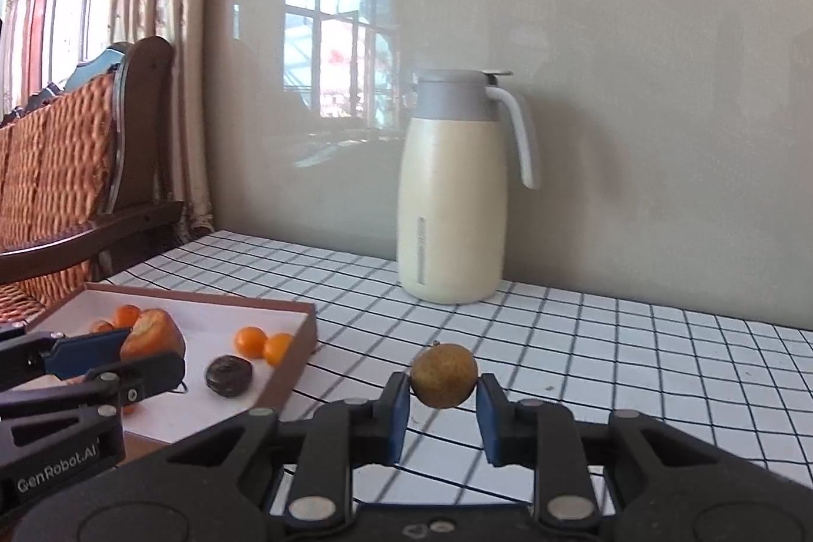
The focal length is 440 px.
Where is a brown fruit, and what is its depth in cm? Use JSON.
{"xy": [442, 372], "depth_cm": 14.1}
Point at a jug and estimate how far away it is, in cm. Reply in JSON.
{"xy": [452, 184], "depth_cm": 48.6}
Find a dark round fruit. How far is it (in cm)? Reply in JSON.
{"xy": [230, 372], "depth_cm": 34.3}
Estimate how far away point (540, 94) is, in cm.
54.7
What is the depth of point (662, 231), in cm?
54.5
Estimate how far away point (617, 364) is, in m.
0.423
